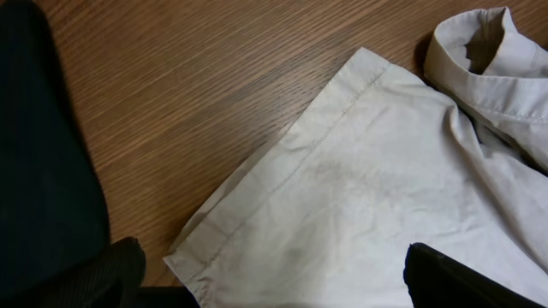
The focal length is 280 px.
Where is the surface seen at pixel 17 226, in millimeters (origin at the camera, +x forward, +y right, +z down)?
(225, -210, 59)

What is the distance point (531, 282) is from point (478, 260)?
0.05 meters

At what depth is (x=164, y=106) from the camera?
0.24 meters

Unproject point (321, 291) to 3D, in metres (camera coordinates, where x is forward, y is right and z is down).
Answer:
(0.243, 0.041, 0.120)

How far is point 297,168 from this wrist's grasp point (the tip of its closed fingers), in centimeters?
15.1

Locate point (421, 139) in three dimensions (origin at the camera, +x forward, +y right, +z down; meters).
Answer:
(0.245, 0.130, -0.014)

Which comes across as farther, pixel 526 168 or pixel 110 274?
pixel 526 168

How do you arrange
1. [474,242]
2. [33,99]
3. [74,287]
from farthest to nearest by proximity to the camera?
[474,242]
[33,99]
[74,287]

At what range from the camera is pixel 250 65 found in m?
0.24

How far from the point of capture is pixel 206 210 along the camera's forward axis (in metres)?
0.24

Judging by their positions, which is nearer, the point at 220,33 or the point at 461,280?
the point at 461,280

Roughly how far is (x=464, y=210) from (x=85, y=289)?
0.918 ft

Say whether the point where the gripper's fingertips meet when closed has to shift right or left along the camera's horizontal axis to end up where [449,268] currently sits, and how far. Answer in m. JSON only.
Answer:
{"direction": "right", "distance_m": 0.047}

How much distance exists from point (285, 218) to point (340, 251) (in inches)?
2.23

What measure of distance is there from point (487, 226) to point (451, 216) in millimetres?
34

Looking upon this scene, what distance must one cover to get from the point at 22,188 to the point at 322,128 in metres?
0.25

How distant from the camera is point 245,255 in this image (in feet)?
0.80

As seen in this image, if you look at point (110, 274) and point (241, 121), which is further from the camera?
point (241, 121)

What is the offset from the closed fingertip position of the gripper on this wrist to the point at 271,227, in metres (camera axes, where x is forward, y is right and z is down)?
(0.148, -0.002, 0.030)

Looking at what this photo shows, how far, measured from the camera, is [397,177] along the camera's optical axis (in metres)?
0.24

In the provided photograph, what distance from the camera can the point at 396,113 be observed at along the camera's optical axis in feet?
0.80

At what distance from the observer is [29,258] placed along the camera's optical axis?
224mm

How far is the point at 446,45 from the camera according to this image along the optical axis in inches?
9.51

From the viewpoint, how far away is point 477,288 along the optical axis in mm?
63

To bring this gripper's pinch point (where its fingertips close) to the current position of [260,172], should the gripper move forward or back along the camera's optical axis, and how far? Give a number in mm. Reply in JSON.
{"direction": "forward", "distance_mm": 148}

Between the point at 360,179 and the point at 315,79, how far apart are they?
0.314ft

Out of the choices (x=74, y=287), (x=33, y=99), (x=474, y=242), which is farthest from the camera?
(x=474, y=242)
